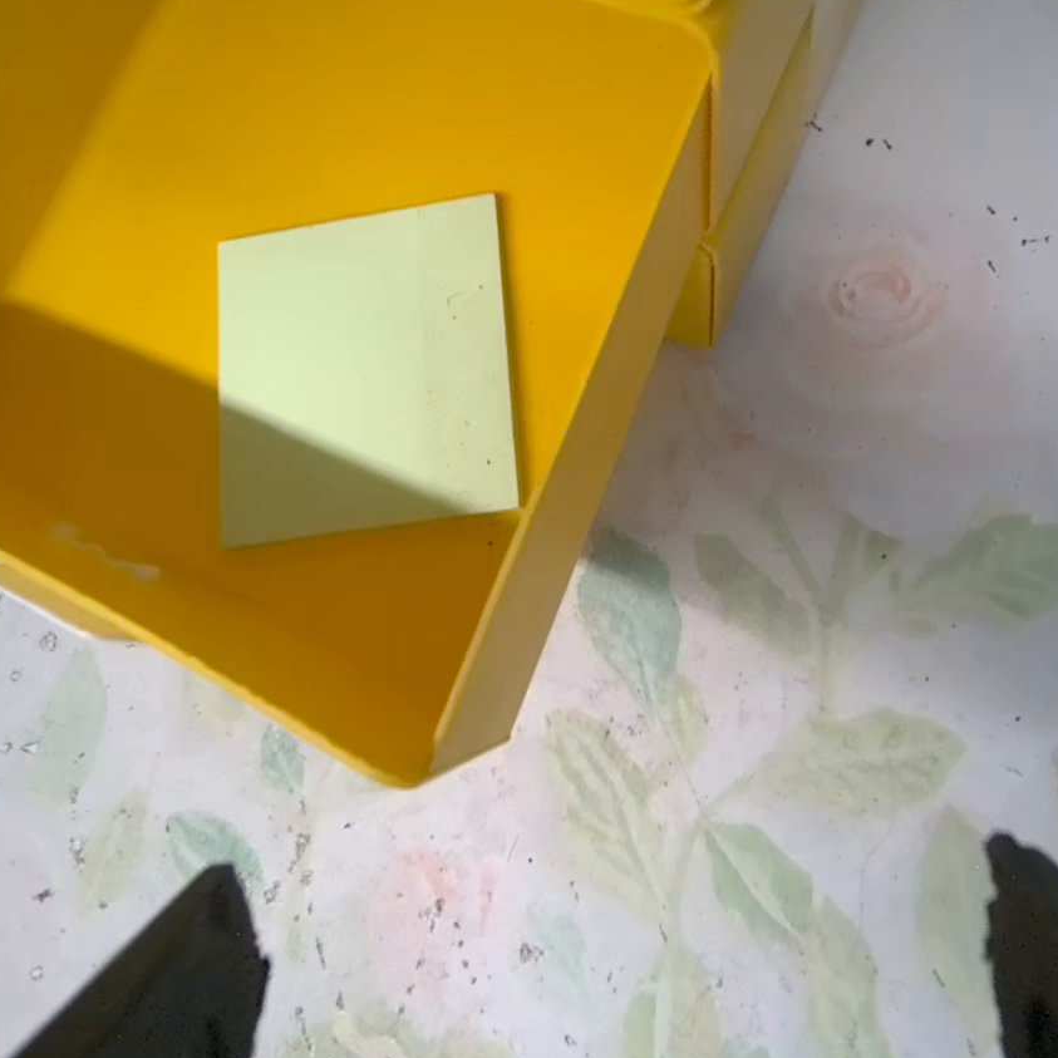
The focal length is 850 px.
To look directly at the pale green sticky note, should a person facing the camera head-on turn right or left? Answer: Right
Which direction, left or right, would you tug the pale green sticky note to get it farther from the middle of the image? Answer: Left
